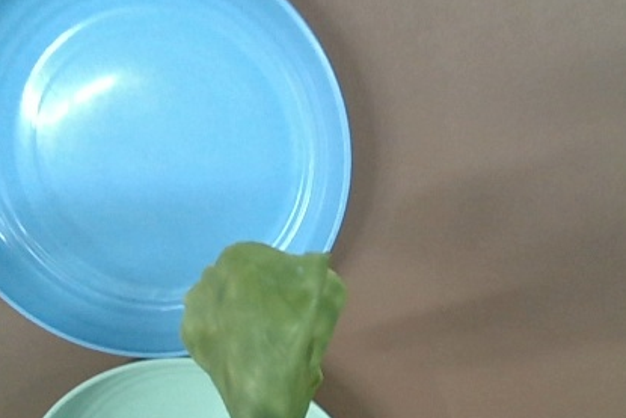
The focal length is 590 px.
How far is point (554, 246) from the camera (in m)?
0.301
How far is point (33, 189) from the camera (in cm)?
29.5
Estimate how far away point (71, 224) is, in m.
0.300
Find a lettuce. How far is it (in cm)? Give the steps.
Position in the image: (264, 307)
Opposite edges: (181, 335), (321, 376)
Size in pixels = √((321 - 181)² + (376 - 335)²) = 146 px
Real size ≈ 3.8 cm
Distance = focal length × real size / size in pixels = 590 × 3.8 / 146 = 15.4 cm
